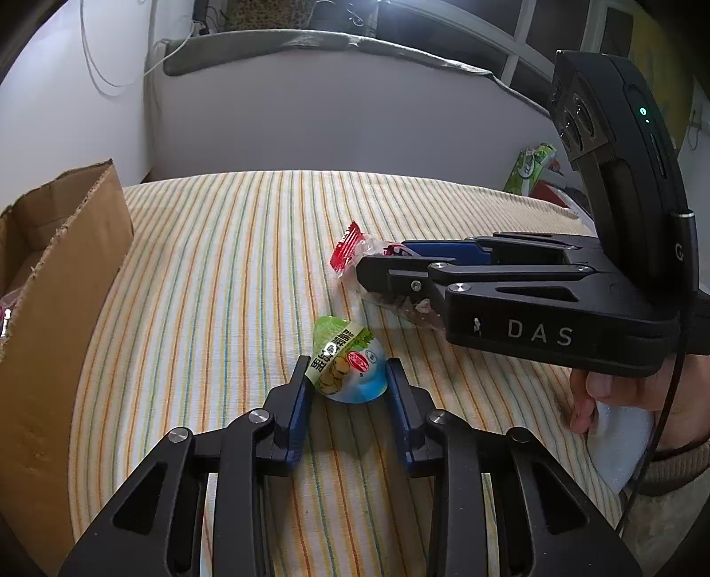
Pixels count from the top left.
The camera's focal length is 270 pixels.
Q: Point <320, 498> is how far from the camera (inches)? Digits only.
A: 3.3
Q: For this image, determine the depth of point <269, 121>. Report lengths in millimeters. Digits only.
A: 518
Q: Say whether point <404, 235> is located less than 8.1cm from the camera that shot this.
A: no
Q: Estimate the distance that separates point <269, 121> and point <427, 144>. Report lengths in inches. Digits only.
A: 16.5
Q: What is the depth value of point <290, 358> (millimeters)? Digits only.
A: 121
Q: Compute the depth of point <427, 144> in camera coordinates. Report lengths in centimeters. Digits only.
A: 64.5
